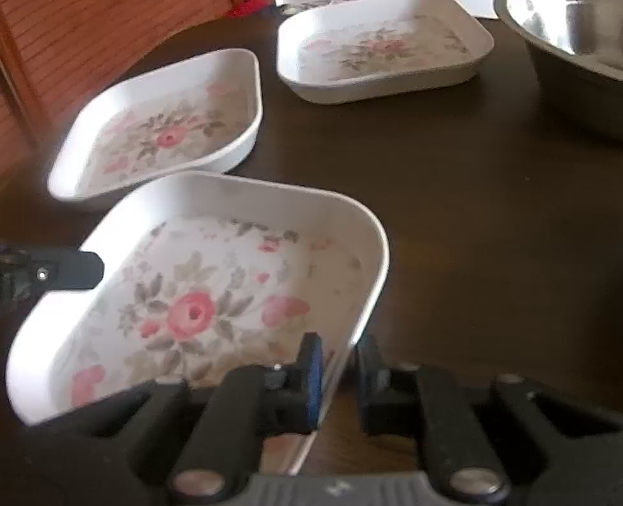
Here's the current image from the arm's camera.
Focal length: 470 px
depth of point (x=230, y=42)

approximately 41.2 centimetres

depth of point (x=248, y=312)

approximately 17.5 centimetres

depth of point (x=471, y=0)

approximately 170.2 centimetres

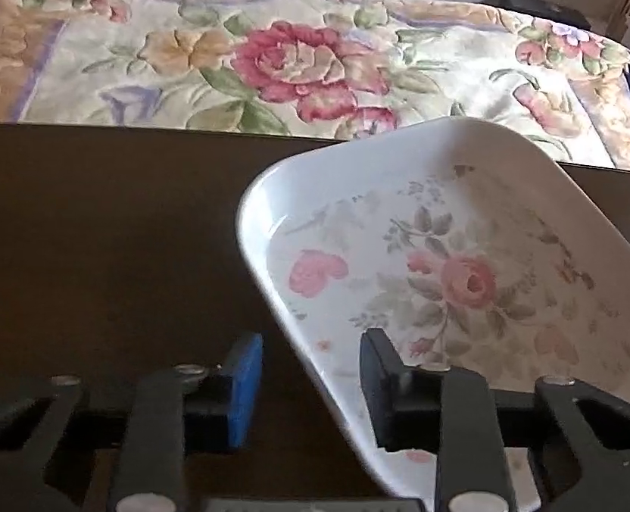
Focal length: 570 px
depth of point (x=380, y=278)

approximately 19.2 centimetres

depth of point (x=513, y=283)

approximately 20.1 centimetres

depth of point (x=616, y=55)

approximately 107.5 centimetres

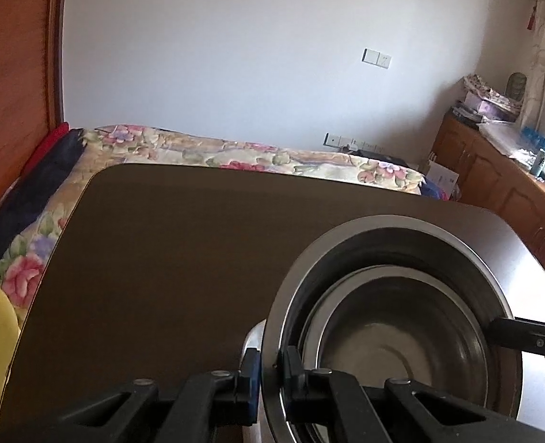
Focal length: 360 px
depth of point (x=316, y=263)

approximately 16.9 centimetres

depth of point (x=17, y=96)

approximately 74.6 centimetres

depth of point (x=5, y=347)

approximately 42.1 centimetres

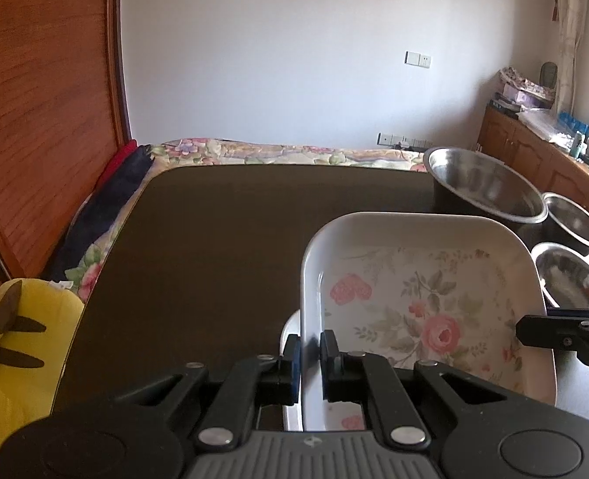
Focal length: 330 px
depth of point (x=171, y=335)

approximately 23.0 centimetres

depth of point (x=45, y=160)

approximately 63.2 centimetres

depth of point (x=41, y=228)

approximately 63.2 centimetres

